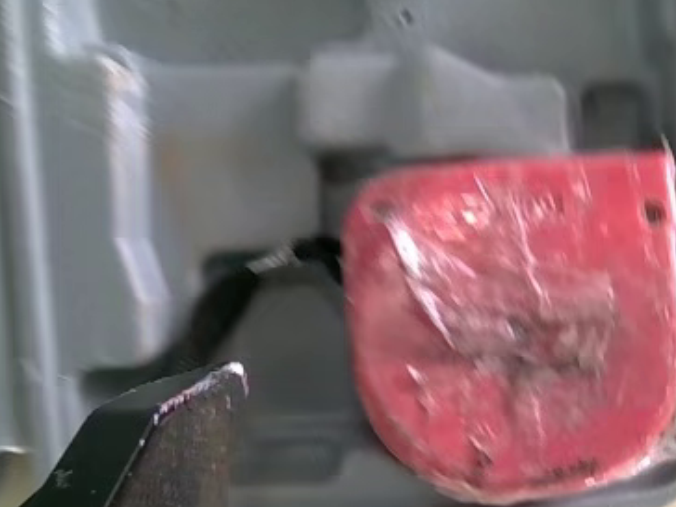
Q1. Not the pixel distance, the real one: how far is the spot at (x=656, y=270) from the red tape measure at (x=517, y=325)? Answer in m.
A1. 0.026

Q2. How far does the camera sit from the spot at (x=82, y=39)? Answer in m.
A2. 0.135

Q3. I'm checking: the spot at (x=656, y=270) further than 0.3 metres from the camera?
A3. No

Q4. Please report the distance between the lens and the red tape measure at (x=517, y=325). Answer in m.
A4. 0.118

Q5. Estimate the camera's range to the spot at (x=407, y=353). Answer in m.
A5. 0.118

Q6. Depth to the spot at (x=467, y=39), please. Answer in m.
A6. 0.137

